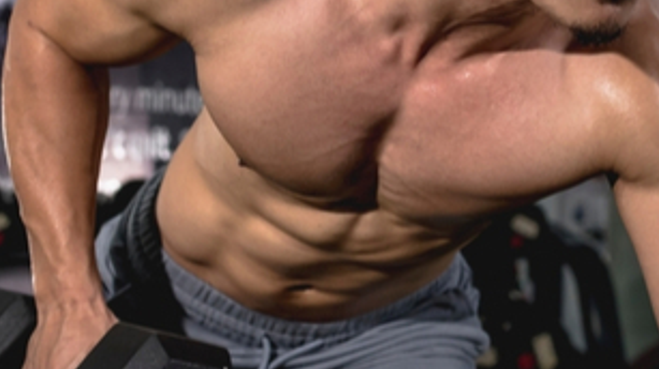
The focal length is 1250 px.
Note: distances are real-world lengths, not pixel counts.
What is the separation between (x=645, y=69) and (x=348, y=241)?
1.56 feet

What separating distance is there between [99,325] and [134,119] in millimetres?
2409

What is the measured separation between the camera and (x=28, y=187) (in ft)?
5.40

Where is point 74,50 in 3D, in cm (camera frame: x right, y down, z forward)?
(-33, -17, 163)

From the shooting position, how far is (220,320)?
1871 millimetres

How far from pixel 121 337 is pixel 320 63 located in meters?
0.39

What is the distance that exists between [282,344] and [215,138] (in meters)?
0.33

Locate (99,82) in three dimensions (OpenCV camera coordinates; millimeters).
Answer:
(-304, -137, 1686)

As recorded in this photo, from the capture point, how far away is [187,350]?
53.2 inches

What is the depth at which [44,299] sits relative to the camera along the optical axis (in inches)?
62.5

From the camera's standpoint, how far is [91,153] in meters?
1.67

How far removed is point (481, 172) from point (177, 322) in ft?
2.09

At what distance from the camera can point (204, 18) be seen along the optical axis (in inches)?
59.9

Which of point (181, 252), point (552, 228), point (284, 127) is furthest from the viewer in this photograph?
point (552, 228)

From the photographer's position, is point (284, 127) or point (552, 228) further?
point (552, 228)

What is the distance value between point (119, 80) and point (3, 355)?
93.8 inches

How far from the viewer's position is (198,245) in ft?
6.02

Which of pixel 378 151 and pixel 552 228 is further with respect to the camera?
pixel 552 228

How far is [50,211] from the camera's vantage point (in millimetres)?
1631

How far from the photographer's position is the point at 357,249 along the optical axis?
5.51 ft

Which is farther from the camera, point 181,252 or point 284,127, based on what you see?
point 181,252

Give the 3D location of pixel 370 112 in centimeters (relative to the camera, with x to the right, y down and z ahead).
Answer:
(5, -9, 151)

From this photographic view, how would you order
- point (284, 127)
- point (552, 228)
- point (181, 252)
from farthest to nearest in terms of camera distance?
point (552, 228) → point (181, 252) → point (284, 127)
